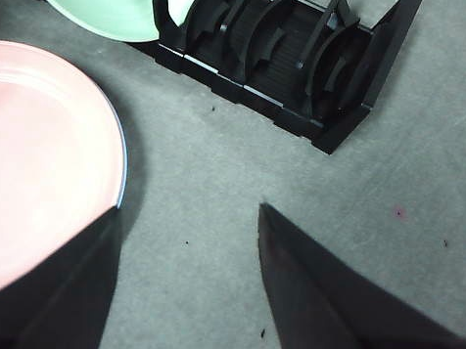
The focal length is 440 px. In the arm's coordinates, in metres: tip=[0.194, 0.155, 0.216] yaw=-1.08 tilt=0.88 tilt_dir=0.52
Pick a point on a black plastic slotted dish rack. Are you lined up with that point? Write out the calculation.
Black plastic slotted dish rack: pixel (227, 41)
Spot straight below the gripper: (194, 301)
Gap right in the picture ~ 0.024 m
Gap up in the picture ~ 0.168 m
Picture right, in the arm's axes = (cos(yaw), sin(yaw)) = (cos(-1.08), sin(-1.08)) = (0.471, -0.882)
Picture up, in the arm's axes = (-sin(yaw), cos(yaw)) = (0.882, 0.471)
Move = gap right * picture right + gap up * picture up = 0.024 * (0.471, -0.882) + 0.168 * (0.882, 0.471) = (0.159, 0.058) m
New position = tip + move = (0.194, 0.155) + (0.159, 0.058) = (0.353, 0.213) m
Length of the move = sqrt(0.159**2 + 0.058**2) = 0.169 m
Lined up (within 0.02 m)? 0.169 >= 0.02, so no
